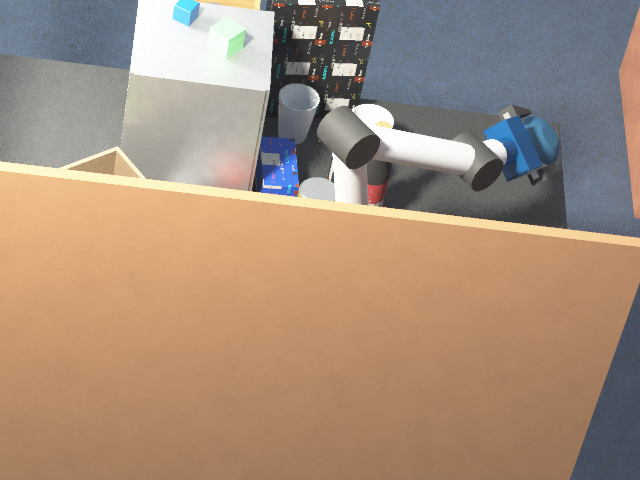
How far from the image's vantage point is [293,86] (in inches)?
174.89

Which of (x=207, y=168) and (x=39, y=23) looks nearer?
(x=207, y=168)

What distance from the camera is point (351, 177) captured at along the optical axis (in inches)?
155.25

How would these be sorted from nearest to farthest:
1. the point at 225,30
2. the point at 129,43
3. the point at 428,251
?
the point at 428,251, the point at 225,30, the point at 129,43

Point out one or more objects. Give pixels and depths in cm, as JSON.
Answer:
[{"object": "block", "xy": [186, 11], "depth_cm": 414.8}, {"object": "bowl", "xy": [543, 139], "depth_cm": 429.9}]

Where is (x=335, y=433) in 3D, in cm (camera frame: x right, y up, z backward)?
(2.7, -33.3, -411.2)

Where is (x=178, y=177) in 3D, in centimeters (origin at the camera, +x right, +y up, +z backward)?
(-25.0, 11.1, -423.1)

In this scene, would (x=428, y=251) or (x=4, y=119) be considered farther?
(x=4, y=119)

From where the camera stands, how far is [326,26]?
171.72 inches

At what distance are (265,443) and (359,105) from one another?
685mm

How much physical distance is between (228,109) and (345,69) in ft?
1.313

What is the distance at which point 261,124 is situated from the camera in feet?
13.586

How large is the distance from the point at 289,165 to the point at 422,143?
0.397 m

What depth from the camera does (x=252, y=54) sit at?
13.593 feet

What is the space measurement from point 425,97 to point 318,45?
165.7 centimetres

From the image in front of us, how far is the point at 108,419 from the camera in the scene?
161.25 inches

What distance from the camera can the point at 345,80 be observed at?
446.5cm

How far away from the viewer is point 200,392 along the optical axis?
4042mm
